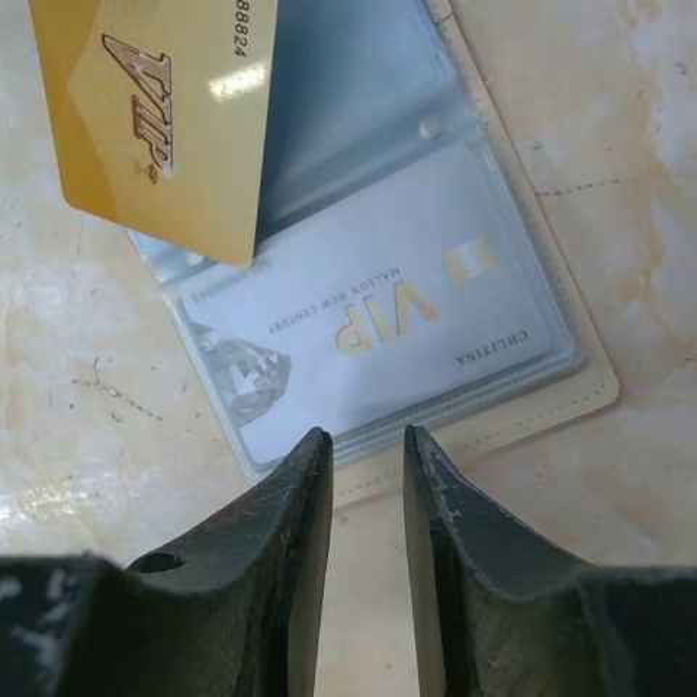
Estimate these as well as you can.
is the thin white credit card @ (376, 312) over 11 cm wide no
Quick one: depth of the thin white credit card @ (376, 312) in cm? 15.9
How long is it, the thin white credit card @ (376, 312) in cm? 9.0
